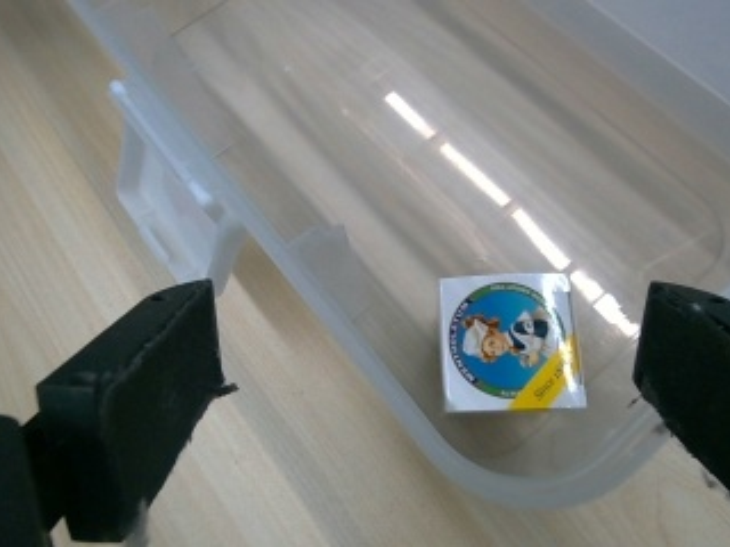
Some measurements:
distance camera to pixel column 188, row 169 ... 16 centimeters
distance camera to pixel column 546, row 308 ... 16 centimeters
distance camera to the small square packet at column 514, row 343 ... 16 centimeters
